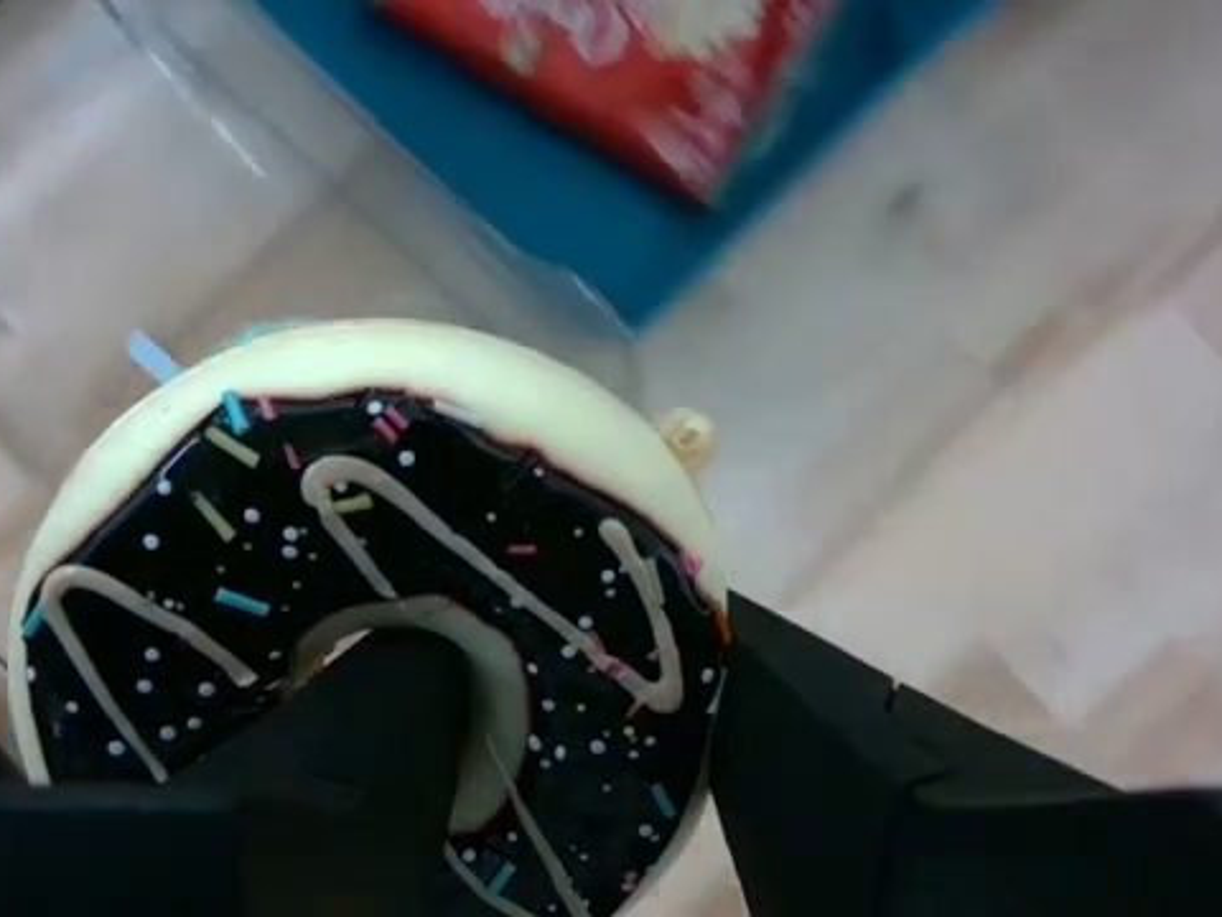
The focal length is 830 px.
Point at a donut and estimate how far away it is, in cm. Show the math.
Position in the image: (380, 472)
Endpoints: (60, 492), (715, 707)
Size in pixels = √((715 - 60)² + (707 - 492)²) = 689 px
Physical size ≈ 6.9 cm
Depth = focal length × physical size / size in pixels = 830 × 6.9 / 689 = 8.3 cm
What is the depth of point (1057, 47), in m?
0.29
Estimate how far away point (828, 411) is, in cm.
28.7
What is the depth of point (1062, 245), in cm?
28.7
